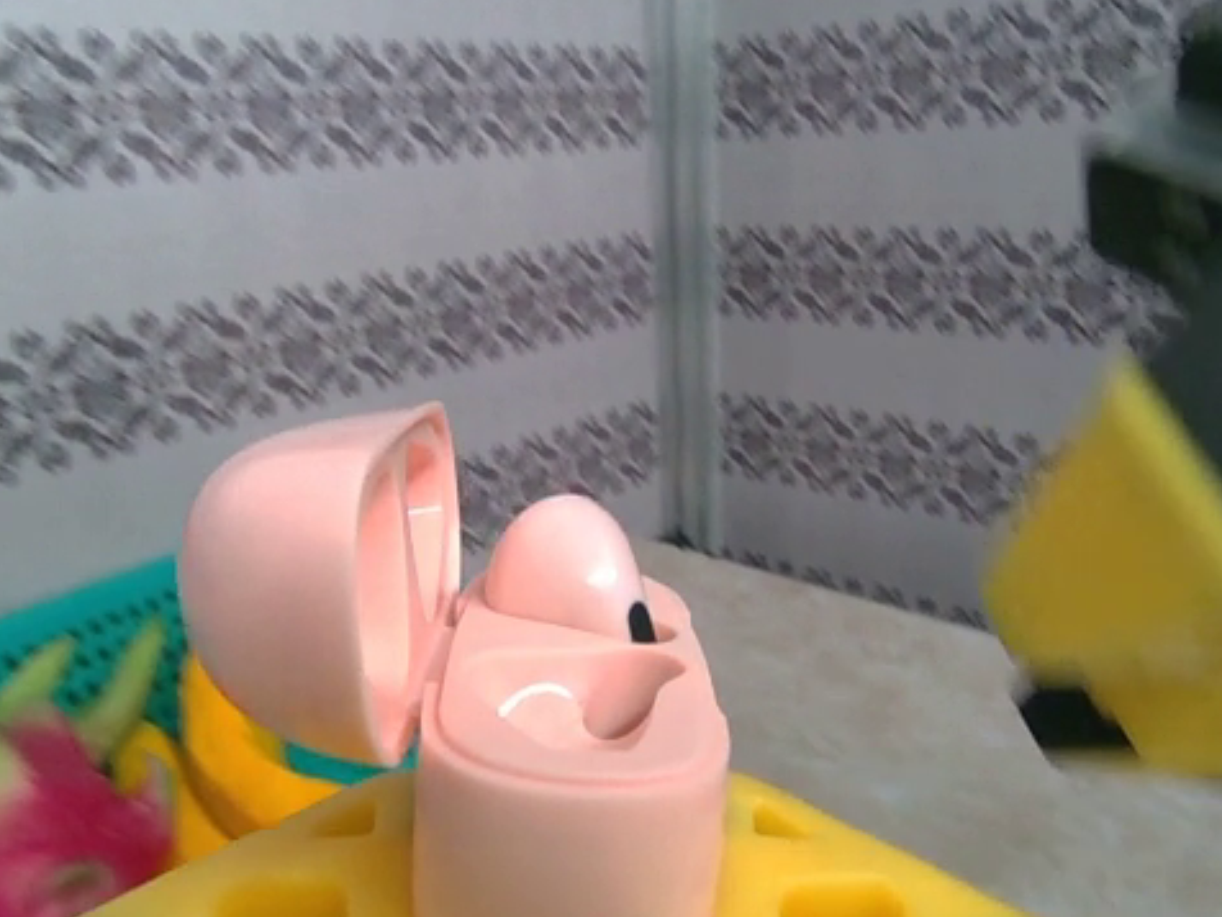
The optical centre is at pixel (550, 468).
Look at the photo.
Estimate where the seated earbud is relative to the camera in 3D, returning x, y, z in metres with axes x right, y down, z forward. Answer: (0.001, 0.008, 0.084)
